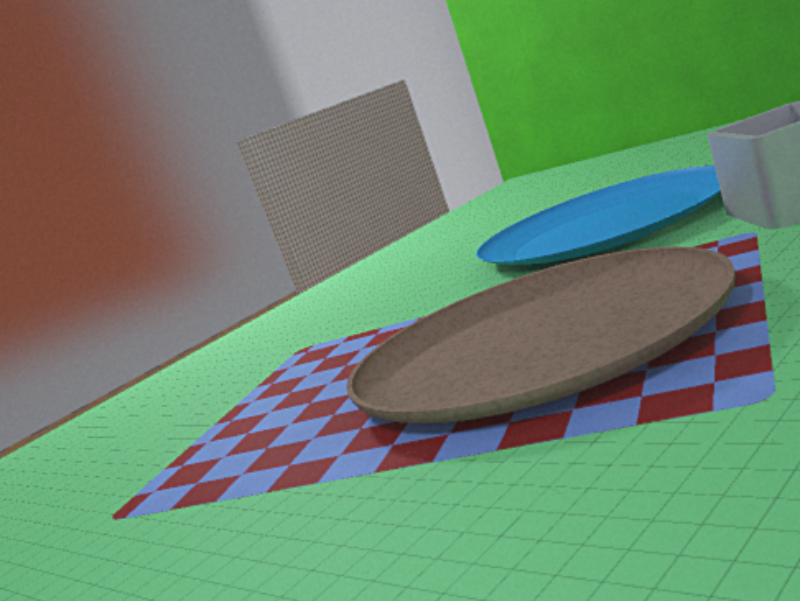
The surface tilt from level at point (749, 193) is 90 degrees.
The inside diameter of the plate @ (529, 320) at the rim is 8.7 inches.
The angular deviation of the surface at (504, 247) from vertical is 69 degrees.
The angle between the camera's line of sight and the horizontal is 12 degrees.
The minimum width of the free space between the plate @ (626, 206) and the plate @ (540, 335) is 2.0 inches.
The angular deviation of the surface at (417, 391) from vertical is 90 degrees.
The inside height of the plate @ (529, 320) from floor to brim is 0.6 inches.
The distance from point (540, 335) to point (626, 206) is 12.7 inches.
